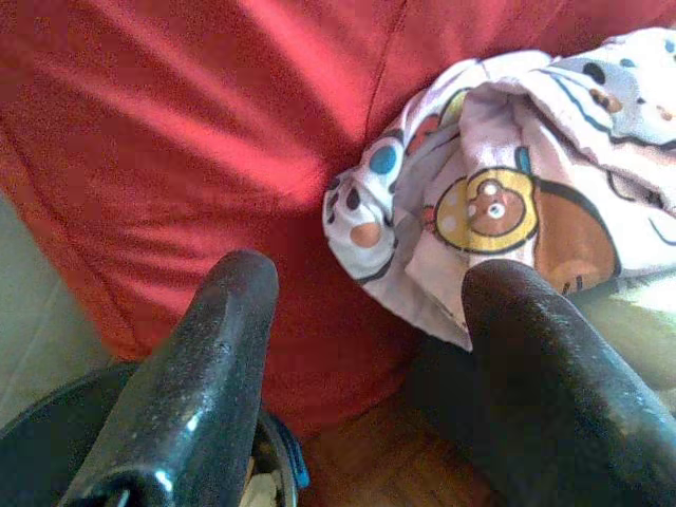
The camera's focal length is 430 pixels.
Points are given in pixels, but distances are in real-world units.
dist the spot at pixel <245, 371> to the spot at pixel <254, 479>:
16.9 inches
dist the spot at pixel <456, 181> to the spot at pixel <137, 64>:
10.5 inches
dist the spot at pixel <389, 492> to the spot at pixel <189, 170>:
21.6 inches
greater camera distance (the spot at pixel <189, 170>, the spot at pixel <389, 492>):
The spot at pixel <389, 492>
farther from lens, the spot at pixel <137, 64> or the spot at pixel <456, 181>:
The spot at pixel <456, 181>
